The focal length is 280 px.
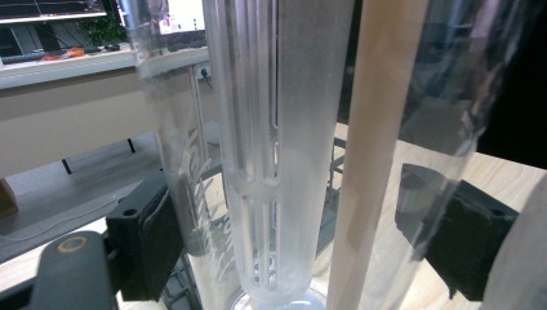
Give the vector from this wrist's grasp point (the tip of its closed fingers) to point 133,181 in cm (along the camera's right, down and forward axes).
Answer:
(-88.3, 16.3, 163.8)

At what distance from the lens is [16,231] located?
1.382m

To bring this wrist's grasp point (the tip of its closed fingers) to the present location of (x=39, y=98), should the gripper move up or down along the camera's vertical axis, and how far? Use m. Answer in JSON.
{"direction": "up", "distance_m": 0.251}

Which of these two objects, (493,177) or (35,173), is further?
(35,173)

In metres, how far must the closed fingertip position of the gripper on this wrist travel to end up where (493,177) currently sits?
0.417

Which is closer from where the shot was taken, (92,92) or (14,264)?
(14,264)

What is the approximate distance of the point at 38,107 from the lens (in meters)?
1.228

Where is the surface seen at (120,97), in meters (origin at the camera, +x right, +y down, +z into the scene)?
(-0.773, -0.291, 1.418)

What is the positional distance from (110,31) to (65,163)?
1231mm

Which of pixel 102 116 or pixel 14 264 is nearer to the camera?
pixel 14 264

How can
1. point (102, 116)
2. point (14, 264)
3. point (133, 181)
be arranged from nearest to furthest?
point (14, 264) → point (102, 116) → point (133, 181)

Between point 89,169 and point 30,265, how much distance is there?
186.7 centimetres

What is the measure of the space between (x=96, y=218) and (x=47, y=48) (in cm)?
100.3

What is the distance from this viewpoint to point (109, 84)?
4.459 ft

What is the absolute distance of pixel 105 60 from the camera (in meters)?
1.305

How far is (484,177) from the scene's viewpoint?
397 millimetres

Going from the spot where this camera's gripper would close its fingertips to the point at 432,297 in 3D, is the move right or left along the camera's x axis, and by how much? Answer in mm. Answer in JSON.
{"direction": "right", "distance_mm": 139}

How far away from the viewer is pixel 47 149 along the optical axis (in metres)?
1.318

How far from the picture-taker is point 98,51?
145.5 cm

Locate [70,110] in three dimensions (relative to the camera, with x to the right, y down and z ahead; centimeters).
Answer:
(-95.1, -20.8, 130.5)

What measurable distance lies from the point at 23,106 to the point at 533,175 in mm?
1667

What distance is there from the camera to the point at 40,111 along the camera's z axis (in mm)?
1239

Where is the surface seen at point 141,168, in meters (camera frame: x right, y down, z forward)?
(-0.888, 0.095, 1.889)

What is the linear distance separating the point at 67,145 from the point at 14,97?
287mm

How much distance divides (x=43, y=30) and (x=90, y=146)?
0.727 metres

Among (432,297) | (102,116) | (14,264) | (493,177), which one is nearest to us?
(432,297)

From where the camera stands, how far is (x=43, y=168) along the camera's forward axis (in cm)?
195.9
